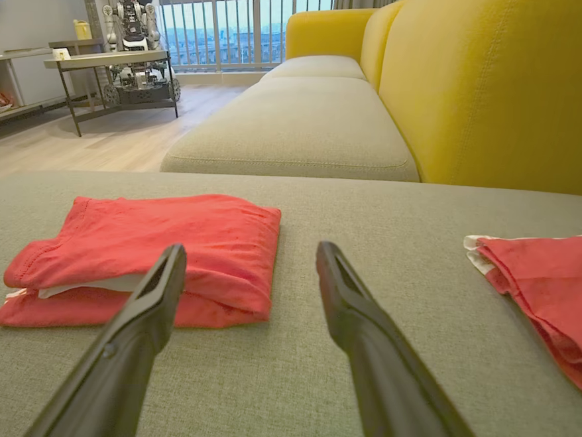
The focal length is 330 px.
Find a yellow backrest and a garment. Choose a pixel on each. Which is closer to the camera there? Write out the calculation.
Yellow backrest: at (523, 93), depth ≈ 46.8 cm
Garment: at (111, 242), depth ≈ 25.9 cm
Compare the depths: 25.9 < 46.8
Closer: garment
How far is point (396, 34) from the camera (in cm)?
115.2
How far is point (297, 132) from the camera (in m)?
0.72
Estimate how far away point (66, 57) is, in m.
2.00
